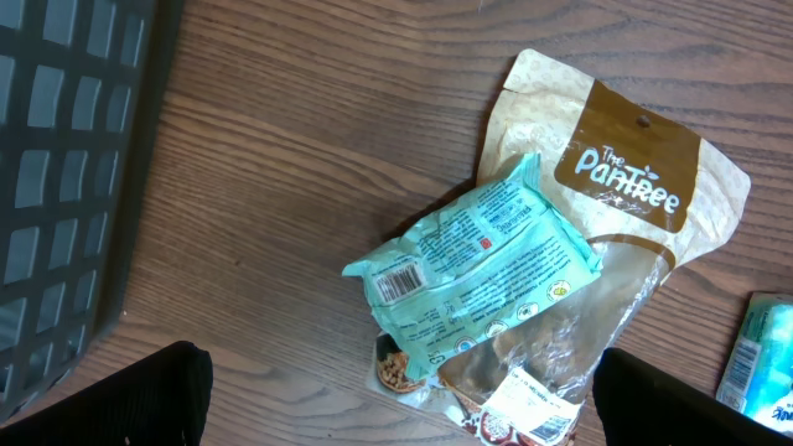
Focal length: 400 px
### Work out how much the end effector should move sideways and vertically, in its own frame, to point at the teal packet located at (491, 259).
right by 5.0 cm, down by 3.9 cm

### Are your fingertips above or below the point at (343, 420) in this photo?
above

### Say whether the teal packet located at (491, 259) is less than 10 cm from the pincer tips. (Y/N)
N

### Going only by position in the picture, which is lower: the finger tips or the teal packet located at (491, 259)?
the finger tips

